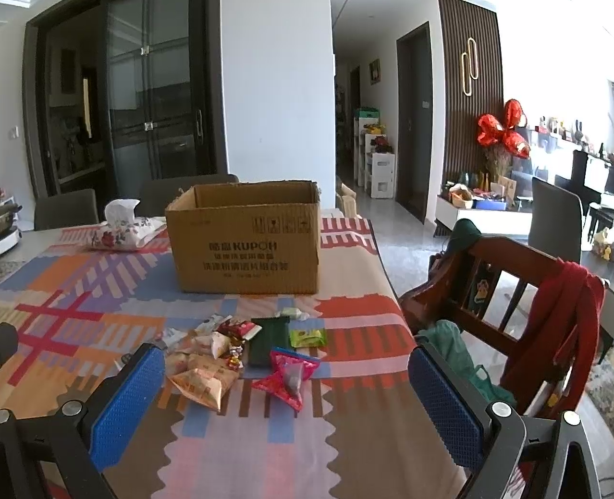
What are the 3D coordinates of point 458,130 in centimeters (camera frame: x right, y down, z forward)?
(135.0, -104.5, 222.5)

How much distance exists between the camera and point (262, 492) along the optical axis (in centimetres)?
18.5

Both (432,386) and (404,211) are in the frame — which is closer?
(432,386)

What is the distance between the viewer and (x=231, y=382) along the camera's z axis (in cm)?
29.0

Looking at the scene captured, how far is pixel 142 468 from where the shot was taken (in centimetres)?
18.7

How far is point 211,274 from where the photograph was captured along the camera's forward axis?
45.2 centimetres

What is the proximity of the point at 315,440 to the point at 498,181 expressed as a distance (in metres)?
2.783

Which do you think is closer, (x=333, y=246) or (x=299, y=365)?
(x=299, y=365)

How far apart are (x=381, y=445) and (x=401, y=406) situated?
0.053 m

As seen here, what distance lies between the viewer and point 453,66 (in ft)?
6.461

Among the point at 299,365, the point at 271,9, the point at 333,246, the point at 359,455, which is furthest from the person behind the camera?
the point at 271,9

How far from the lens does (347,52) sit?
4.172 metres

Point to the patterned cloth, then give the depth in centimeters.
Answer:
(91, 310), 40.6 centimeters

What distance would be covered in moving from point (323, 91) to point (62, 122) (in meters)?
2.741

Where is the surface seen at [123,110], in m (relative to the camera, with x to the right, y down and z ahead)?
(-1.123, -0.884, 1.440)

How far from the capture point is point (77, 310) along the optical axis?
403mm

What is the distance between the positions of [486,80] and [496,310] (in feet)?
6.492

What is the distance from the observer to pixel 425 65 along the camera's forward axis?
2452mm
